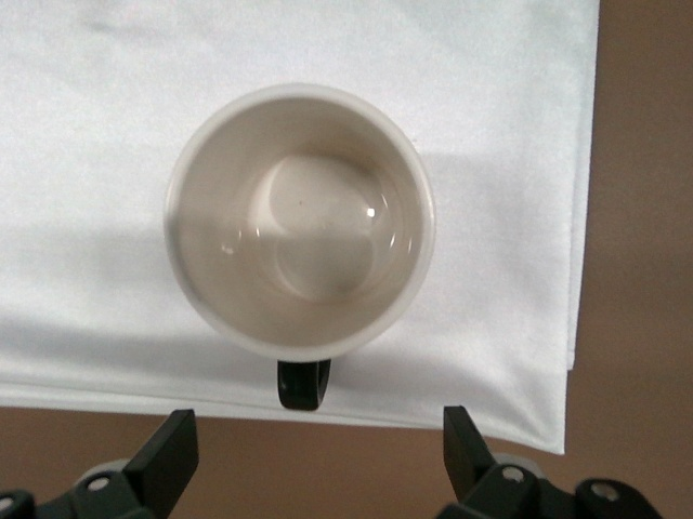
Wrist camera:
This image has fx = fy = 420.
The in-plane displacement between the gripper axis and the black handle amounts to 0.9 cm to the left and 0.6 cm up.
